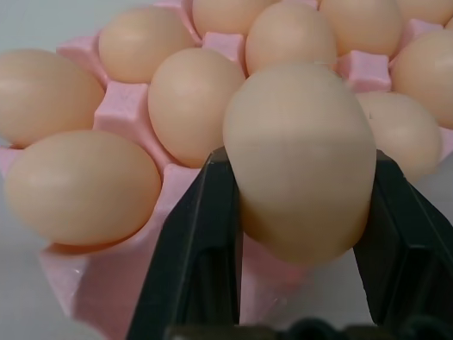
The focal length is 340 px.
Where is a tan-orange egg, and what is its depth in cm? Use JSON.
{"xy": [143, 35], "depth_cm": 13.0}
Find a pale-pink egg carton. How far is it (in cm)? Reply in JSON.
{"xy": [96, 286], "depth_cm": 10.0}
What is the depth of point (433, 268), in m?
0.063
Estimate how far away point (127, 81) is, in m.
0.132
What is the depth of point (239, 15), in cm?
14.6
